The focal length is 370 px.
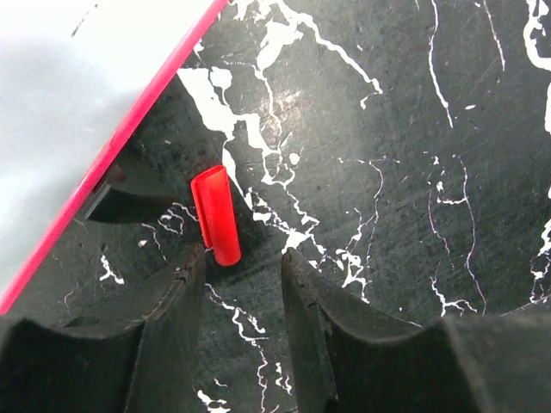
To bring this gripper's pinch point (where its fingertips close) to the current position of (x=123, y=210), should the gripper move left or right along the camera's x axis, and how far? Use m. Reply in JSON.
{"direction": "left", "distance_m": 0.031}

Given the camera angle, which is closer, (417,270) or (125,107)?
(125,107)

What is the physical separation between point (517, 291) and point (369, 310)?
0.183 metres

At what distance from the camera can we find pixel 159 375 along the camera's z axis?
72 millimetres

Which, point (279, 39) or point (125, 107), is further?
point (279, 39)

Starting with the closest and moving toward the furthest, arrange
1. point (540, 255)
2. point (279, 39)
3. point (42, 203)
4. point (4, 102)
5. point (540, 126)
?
point (4, 102), point (42, 203), point (279, 39), point (540, 126), point (540, 255)

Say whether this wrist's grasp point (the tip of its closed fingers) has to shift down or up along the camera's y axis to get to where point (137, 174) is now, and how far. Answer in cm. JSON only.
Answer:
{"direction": "up", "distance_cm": 2.9}

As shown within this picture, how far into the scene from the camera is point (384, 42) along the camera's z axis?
144 mm

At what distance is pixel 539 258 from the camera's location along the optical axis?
0.215 m

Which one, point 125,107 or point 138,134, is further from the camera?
point 138,134

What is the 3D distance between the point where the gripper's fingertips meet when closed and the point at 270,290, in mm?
38

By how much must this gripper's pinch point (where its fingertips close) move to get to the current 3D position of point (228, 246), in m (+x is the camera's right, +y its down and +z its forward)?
(-0.006, -0.003, 0.005)

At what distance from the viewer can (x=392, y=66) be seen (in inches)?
5.87

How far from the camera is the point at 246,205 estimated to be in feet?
0.516

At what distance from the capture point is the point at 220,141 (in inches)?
5.64

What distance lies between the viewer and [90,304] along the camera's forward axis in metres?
0.158

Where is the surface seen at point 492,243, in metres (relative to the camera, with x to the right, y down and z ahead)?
(0.113, 0.020, 0.202)

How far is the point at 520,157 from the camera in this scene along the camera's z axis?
183 mm

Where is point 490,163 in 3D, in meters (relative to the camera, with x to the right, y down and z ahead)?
(0.100, -0.020, 0.180)

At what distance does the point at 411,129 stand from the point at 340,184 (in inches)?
1.48

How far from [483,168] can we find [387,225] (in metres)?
0.052

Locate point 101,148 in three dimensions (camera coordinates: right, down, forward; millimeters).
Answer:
(-49, -16, 101)

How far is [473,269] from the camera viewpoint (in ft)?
0.676

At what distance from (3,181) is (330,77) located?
0.372ft

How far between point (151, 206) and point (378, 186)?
10.1cm

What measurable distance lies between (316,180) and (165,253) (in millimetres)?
72

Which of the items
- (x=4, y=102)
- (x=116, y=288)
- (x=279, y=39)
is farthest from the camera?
(x=116, y=288)
